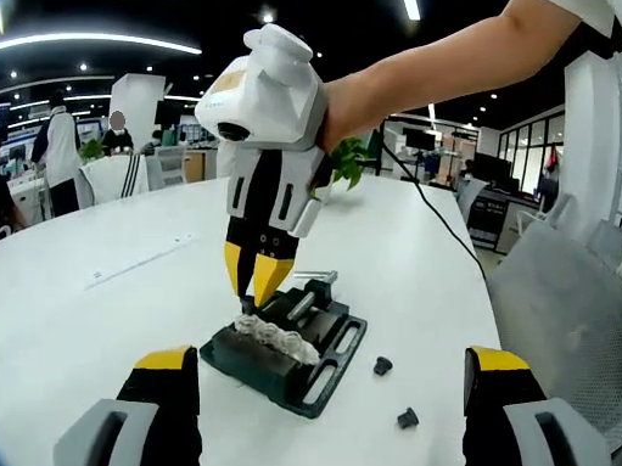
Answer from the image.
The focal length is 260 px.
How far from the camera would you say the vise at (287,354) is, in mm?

Approximately 199 mm

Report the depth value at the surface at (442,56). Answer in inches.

Approximately 6.1 in

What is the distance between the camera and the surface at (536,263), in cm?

Approximately 29.2 cm

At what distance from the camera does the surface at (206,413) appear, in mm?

Approximately 169 mm

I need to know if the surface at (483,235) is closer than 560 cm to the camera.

Yes

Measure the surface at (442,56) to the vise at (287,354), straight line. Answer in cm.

Approximately 28.3 cm

